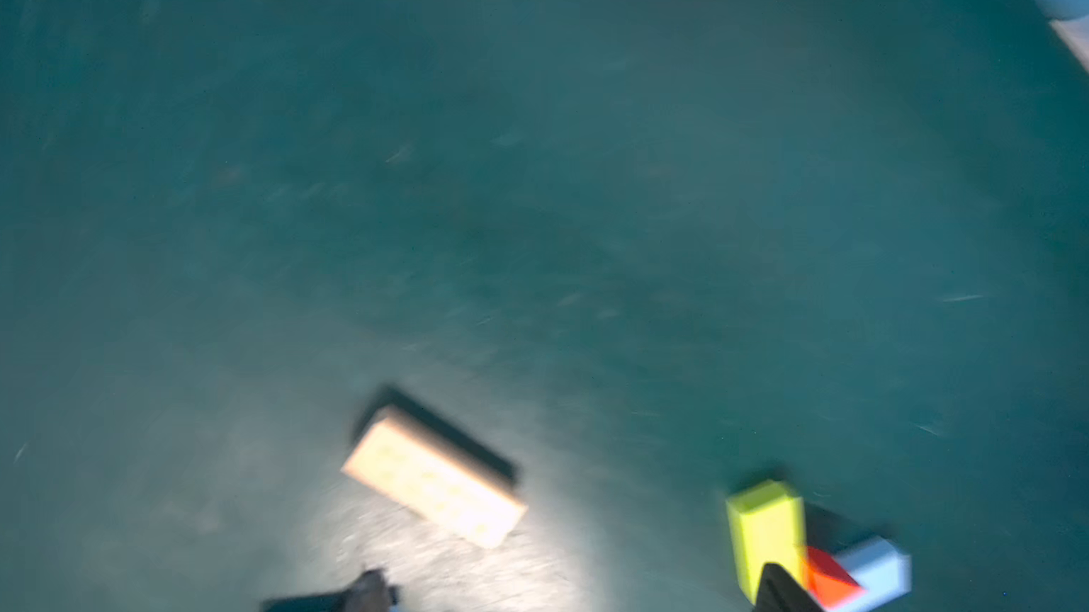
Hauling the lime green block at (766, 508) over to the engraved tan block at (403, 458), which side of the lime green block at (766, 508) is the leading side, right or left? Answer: Left
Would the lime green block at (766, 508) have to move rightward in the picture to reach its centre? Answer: No
